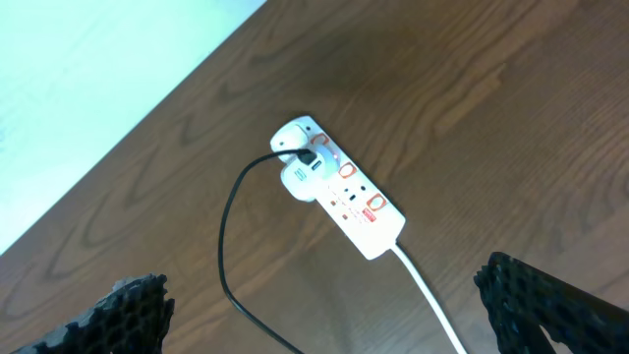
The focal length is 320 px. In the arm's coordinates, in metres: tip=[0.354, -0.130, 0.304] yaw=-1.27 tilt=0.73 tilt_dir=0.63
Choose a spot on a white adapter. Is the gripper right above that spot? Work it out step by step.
White adapter: pixel (324, 177)
Spot straight below the gripper: (383, 268)
Error right in the image: about -0.060 m
Error up in the image: about 0.103 m
Image right, in the arm's axes = (cos(yaw), sin(yaw)) = (cos(-1.27), sin(-1.27)) = (0.296, -0.955)
Image up, in the arm's axes = (-sin(yaw), cos(yaw)) = (0.955, 0.296)
Move = error right * image right + error up * image up = -0.060 * (0.296, -0.955) + 0.103 * (0.955, 0.296) = (0.081, 0.088) m
Goal = tip + move = (0.354, -0.130) + (0.081, 0.088) = (0.435, -0.042) m
Length of the move = sqrt(0.081^2 + 0.088^2) = 0.120 m
Lined up (within 0.02 m)? 0.120 >= 0.02, so no
